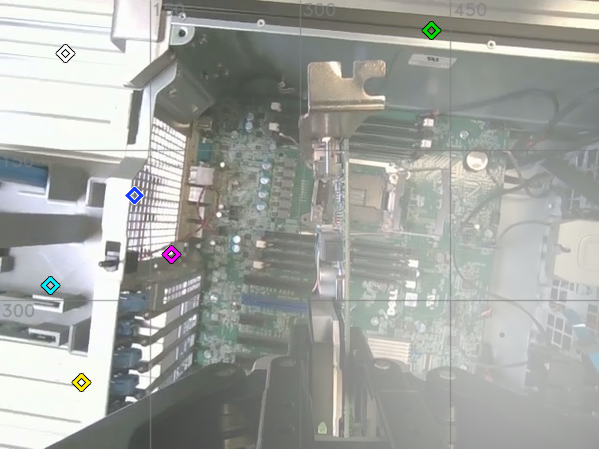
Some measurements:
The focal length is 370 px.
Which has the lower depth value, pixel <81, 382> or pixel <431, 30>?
pixel <431, 30>

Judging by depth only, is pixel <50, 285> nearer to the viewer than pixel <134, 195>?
no

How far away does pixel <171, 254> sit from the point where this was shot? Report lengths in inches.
13.1 inches

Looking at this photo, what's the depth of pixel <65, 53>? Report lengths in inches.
16.0 inches

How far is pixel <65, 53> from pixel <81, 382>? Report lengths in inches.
14.6 inches

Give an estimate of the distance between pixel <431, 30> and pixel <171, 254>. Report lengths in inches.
10.5 inches

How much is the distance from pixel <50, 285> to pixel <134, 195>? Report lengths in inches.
10.0 inches

